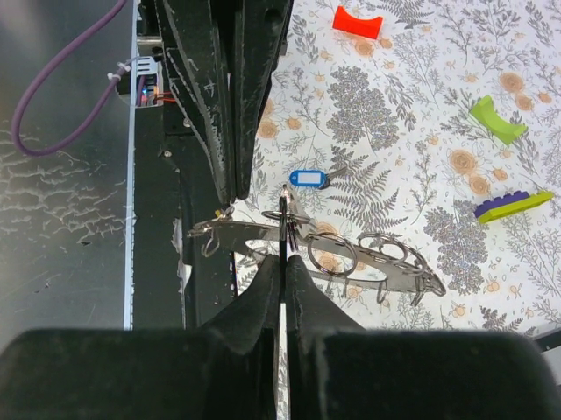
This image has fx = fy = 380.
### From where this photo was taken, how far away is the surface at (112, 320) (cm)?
Looks like 43.9 centimeters.

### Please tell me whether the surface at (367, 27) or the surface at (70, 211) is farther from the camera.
The surface at (367, 27), by depth.

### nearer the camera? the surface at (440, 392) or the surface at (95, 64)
The surface at (440, 392) sits closer.

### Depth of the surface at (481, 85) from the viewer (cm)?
I'd estimate 59.5 centimeters.

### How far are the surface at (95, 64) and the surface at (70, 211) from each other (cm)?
Looks like 23.8 centimeters.

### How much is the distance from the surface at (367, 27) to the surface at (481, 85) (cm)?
roughly 20.3 centimeters

